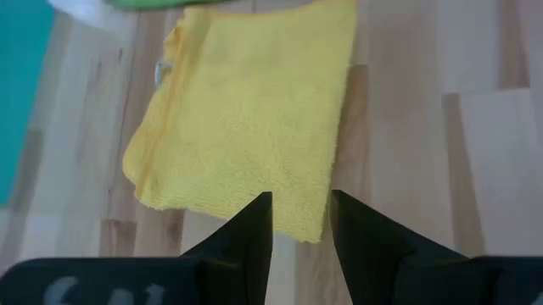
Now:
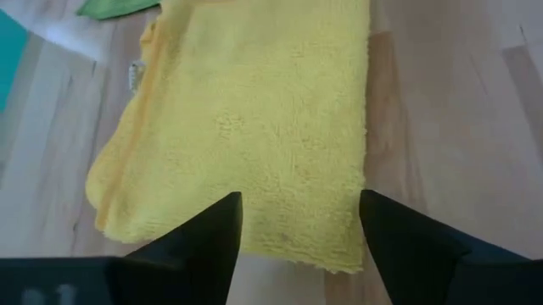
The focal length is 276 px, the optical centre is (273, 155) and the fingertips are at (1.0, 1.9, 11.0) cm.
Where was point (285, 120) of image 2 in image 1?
[278, 131]
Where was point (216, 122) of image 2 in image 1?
[227, 124]
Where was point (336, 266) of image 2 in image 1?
[303, 238]
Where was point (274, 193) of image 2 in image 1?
[266, 184]
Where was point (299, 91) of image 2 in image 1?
[290, 110]
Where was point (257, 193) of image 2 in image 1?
[254, 183]
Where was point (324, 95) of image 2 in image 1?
[308, 115]
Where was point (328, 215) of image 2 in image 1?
[302, 204]
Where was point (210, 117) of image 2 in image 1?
[222, 119]
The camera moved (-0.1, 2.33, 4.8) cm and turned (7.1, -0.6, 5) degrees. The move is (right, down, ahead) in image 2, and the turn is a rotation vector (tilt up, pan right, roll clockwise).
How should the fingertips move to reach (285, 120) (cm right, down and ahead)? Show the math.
Match in image 1: (278, 131)
Lens distortion: small
With the camera's turn undone = (278, 131) rotated by (-7.1, 0.6, -5) degrees = (280, 165)
Disparity in y = 165 − 120 = 45 px
Pixels from centre = 165 − 155 = 10 px
Depth = (focal length × move down − pixels from centre × move ahead) ÷ disparity = (276 × 2.33 − 10 × 4.8) ÷ 45 = (643.08 − 48) ÷ 45 = 595.08 ÷ 45 = 13.2 cm
Right of the camera = (x − centre x) × depth ÷ focal length = (285 − 273) × 13.2 ÷ 276 = 0.6 cm
Down from the camera = (y − centre y) × depth ÷ focal length = (120 − 155) × 13.2 ÷ 276 = -1.7 cm
From the fingertips = (right, down, depth) − fingertips = (0.6, -1.7, 13.2) − (1.0, 1.9, 11.0) = (-0.4, -3.6, 2.2) cm
Between the fingers? no
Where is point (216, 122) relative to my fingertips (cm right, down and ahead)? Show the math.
Match in image 1: (227, 124)
Lens distortion: small
With the camera's turn undone = (227, 124) rotated by (-7.1, 0.6, -5) degrees = (229, 162)
Disparity in y = 162 − 122 = 40 px
Pixels from centre = 162 − 155 = 7 px
Depth = (focal length × move down − pixels from centre × move ahead) ÷ disparity = (276 × 2.33 − 7 × 4.8) ÷ 40 = (643.08 − 33.6) ÷ 40 = 609.48 ÷ 40 = 15.2 cm
Right of the camera = (x − centre x) × depth ÷ focal length = (216 − 273) × 15.2 ÷ 276 = -3.1 cm
Down from the camera = (y − centre y) × depth ÷ focal length = (122 − 155) × 15.2 ÷ 276 = -1.8 cm
From the fingertips = (right, down, depth) − fingertips = (-3.1, -1.8, 15.2) − (1.0, 1.9, 11.0) = (-4.1, -3.7, 4.2) cm
Between the fingers? no
